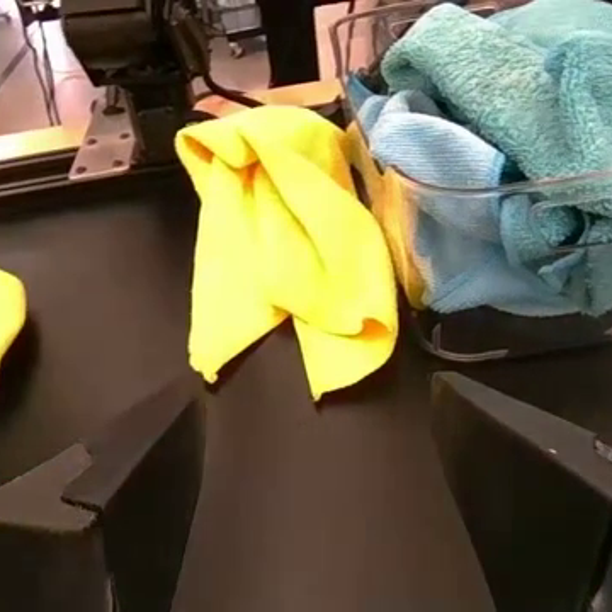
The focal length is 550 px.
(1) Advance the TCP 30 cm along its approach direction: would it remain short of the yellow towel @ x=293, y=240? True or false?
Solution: False.
